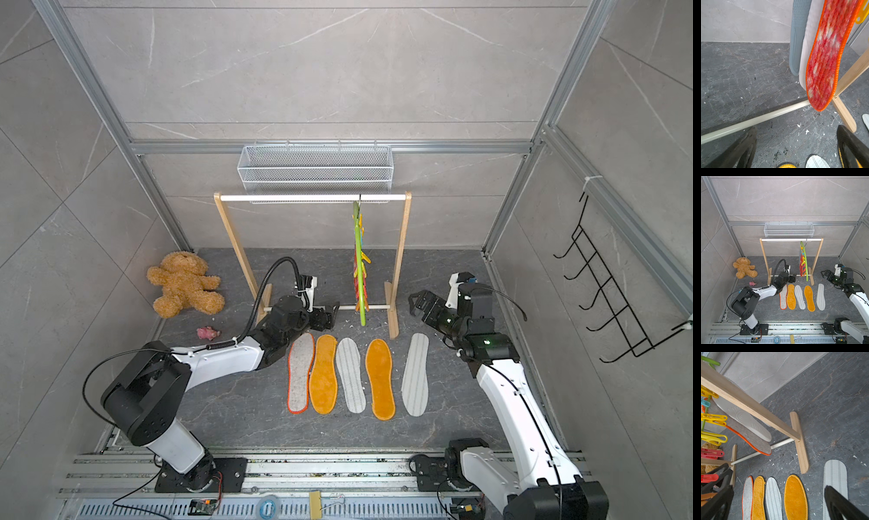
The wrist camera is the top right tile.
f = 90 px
What about the red-white mottled insole at [824, 58], within 60 millimetres of the jaw tips?
no

What two moves in the plane perpendicular to the gripper's axis would put the TCP in line with the white insole at [805, 58]? Roughly is fine. Say it as you would aloud.
seventeen millimetres to the right, thirty-six millimetres up

How much further along its pointing direction must the tool tip go to reach the level of the white insole at [805, 58]? Roughly is fine. Say it as you would aloud.
one hundred forty-one millimetres

